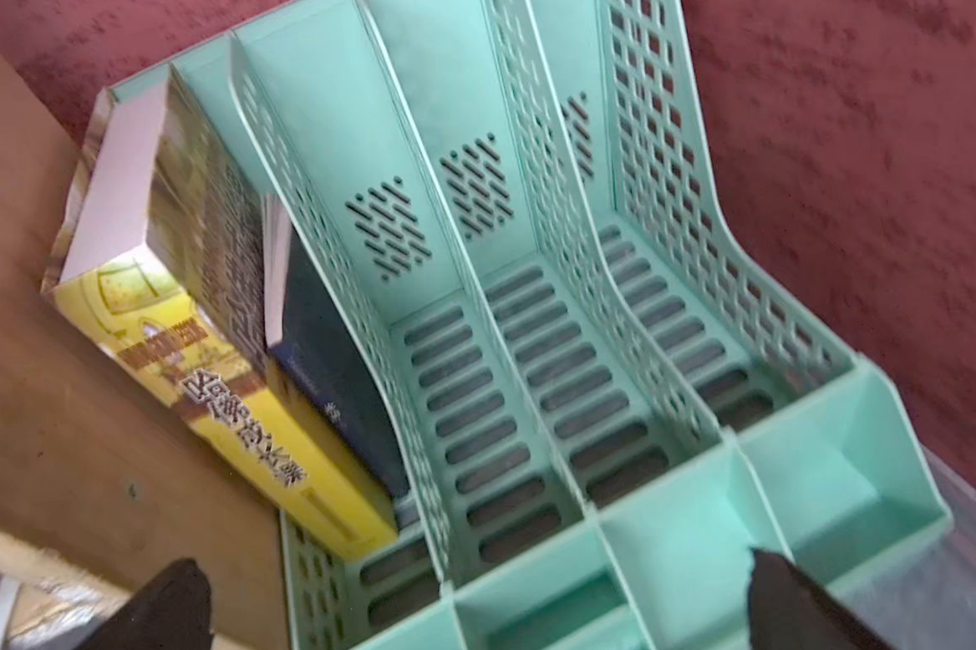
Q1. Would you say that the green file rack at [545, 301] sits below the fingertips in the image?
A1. no

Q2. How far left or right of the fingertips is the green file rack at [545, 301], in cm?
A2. right 6.3 cm

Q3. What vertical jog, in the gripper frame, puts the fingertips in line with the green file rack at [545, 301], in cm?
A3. down 14.9 cm

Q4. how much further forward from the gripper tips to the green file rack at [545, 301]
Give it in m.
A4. about 0.364 m

